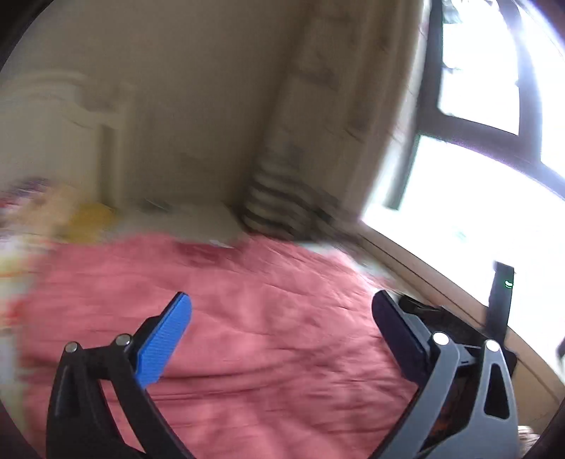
spatial distance the surface at column 247, row 238 to the surface at column 447, row 186	958 mm.
Distance (the surface at column 442, row 106, the surface at column 315, row 66)	695 mm.
lens-to-surface at column 315, row 66 distance	764 mm.
the surface at column 447, row 186 distance from viewpoint	801 mm.
